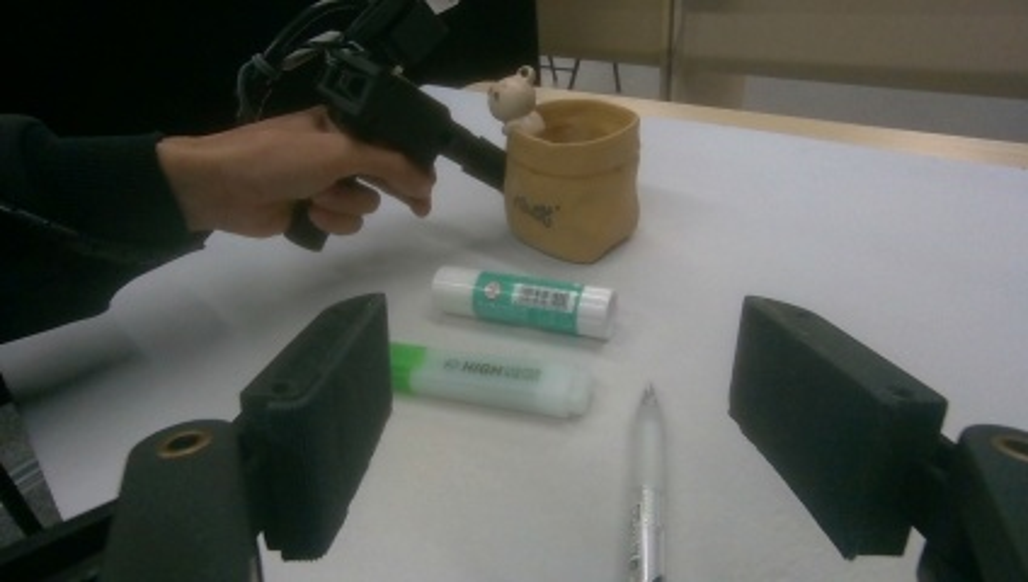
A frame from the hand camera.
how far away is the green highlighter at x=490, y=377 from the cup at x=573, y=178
120 millimetres.

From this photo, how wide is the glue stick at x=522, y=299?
25 millimetres.

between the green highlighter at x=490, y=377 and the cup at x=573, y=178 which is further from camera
The cup.

